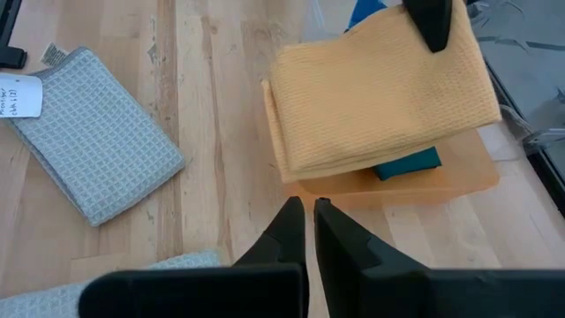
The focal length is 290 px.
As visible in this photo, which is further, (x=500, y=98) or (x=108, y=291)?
(x=500, y=98)

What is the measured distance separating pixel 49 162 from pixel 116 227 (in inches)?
3.38

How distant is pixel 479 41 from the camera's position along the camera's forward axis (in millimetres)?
572

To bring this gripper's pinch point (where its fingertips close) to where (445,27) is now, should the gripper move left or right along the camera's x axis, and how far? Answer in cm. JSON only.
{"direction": "right", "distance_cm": 11.7}

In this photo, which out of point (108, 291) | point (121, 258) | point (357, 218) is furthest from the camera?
point (357, 218)

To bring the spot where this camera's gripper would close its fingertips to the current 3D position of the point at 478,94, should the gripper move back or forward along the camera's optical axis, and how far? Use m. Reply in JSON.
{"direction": "forward", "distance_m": 0.107}

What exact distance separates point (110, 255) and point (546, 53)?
0.743 m

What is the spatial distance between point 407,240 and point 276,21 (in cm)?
38.4

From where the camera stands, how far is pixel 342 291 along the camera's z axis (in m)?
0.070

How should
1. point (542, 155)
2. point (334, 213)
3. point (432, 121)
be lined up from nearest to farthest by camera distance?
point (334, 213), point (432, 121), point (542, 155)

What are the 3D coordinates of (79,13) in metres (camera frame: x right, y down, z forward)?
(-0.275, -0.193, 0.377)

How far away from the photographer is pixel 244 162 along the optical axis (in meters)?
0.337

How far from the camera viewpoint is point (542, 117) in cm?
47.5

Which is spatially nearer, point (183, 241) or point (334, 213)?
point (334, 213)

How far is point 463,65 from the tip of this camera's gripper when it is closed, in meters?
0.193

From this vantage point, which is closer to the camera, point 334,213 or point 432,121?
point 334,213

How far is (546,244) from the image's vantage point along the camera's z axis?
393 millimetres

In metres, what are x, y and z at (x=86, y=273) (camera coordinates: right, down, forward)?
(-0.175, 0.101, 0.248)

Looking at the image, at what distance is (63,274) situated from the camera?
0.244 meters

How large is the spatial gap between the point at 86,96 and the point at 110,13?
6.38 inches

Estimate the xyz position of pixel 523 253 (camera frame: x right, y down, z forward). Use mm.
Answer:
(315, 126, 376)

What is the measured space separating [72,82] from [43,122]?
5.2 cm

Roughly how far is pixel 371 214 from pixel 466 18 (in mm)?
220

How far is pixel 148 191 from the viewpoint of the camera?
284mm

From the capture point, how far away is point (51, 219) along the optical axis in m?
0.260

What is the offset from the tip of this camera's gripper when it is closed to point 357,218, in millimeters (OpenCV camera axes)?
(73, 52, 230)

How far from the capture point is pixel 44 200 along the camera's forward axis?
26.6 centimetres
